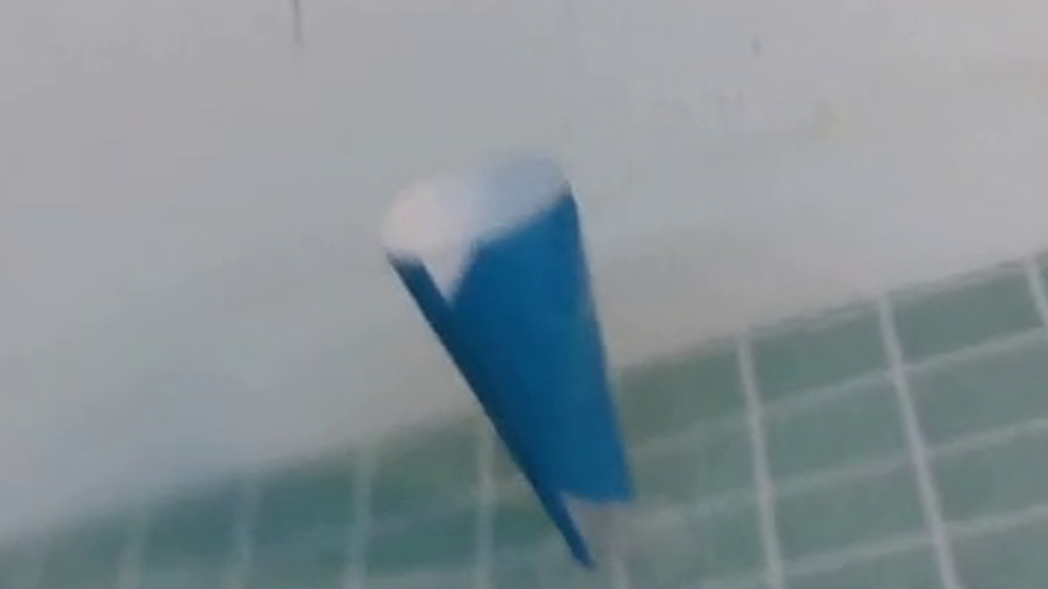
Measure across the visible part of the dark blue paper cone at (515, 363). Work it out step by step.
Real size ≈ 11.8 cm
Opposite edges: (468, 173), (556, 528)
Apparent size = sqrt((556 - 468)^2 + (528 - 173)^2) = 366 px
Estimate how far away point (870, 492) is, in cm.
56.0
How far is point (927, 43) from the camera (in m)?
0.584
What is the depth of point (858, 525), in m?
0.550
